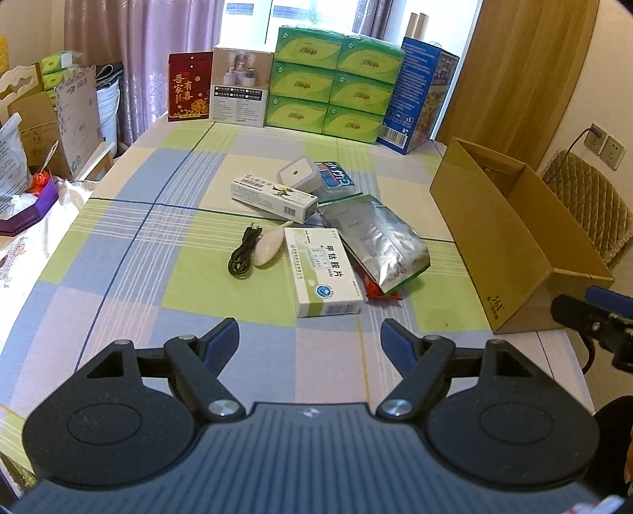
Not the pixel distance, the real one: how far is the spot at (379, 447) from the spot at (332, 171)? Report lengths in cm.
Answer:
46.0 centimeters
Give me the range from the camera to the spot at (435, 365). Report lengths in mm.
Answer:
79 millimeters
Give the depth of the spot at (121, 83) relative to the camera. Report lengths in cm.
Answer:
114.0 centimeters
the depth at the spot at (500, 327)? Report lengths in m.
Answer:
0.320 meters
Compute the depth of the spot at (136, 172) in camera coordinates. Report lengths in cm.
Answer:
43.5 centimeters
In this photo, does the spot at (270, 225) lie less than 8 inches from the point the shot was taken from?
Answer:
no
